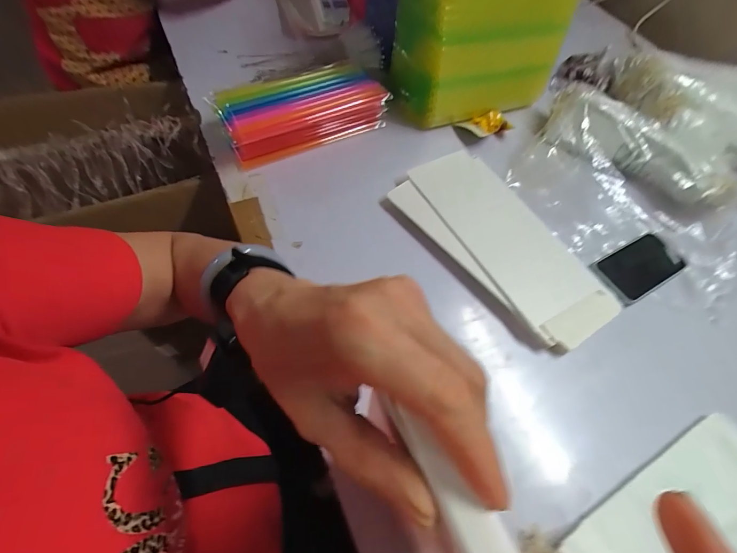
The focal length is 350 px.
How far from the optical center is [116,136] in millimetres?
641

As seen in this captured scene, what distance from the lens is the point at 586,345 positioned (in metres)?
0.473

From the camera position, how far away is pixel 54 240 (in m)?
0.240

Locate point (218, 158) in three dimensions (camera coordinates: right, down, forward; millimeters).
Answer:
(-245, -193, 570)

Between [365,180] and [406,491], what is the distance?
50.8cm

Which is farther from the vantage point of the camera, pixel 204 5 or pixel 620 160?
pixel 204 5

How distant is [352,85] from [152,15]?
51.2 cm

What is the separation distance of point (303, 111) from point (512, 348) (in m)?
0.481

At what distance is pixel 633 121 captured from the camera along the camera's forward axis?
62.9 cm

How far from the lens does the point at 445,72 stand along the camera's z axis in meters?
0.610

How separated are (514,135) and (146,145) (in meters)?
0.698

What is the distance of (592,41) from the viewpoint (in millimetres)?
1067

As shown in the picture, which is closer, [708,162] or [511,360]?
[511,360]

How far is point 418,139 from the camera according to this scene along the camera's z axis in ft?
2.137

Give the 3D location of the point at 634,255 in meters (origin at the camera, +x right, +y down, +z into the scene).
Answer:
(0.419, -0.032, 0.551)

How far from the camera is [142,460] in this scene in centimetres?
22.4

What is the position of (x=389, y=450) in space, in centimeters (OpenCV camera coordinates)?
(0.8, 6.5, 13.0)

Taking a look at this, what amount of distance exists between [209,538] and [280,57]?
83.0cm

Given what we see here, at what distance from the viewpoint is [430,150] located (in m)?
0.607

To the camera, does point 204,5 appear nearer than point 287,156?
No

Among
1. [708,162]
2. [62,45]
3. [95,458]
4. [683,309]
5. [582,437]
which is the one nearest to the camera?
[95,458]

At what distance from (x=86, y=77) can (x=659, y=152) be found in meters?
1.143

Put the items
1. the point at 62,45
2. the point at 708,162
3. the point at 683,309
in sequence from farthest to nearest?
the point at 62,45, the point at 708,162, the point at 683,309
